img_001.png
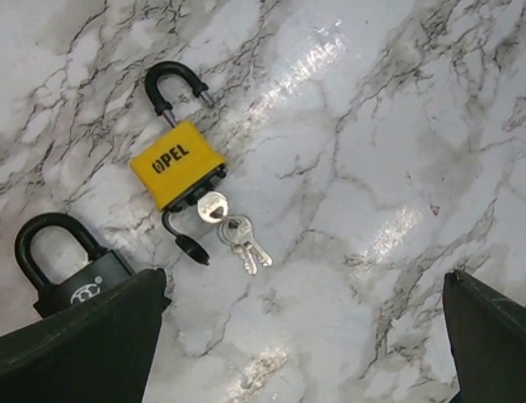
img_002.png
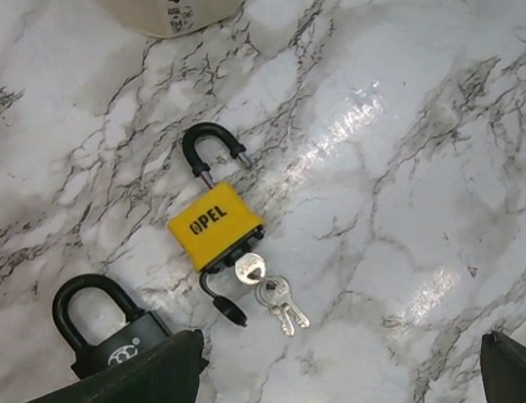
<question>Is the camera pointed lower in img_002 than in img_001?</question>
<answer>no</answer>
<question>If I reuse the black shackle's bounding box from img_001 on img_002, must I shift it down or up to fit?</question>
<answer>down</answer>
